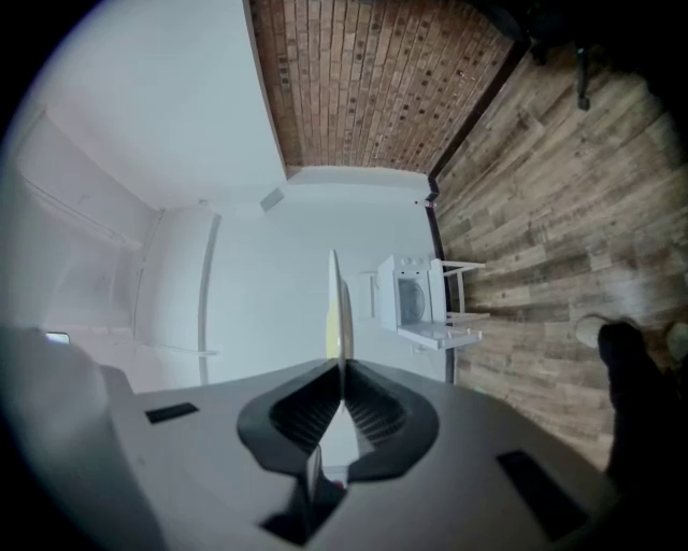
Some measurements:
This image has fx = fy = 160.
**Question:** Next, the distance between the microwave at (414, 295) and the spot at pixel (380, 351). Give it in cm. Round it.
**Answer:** About 48cm.

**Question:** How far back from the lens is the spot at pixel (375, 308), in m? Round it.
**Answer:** About 1.17m.

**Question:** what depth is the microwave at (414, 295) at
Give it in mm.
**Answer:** About 1040mm.

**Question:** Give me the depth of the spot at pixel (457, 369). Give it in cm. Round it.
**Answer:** About 111cm.

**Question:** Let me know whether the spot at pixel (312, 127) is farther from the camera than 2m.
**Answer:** No.

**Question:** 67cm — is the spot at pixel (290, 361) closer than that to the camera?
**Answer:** No.

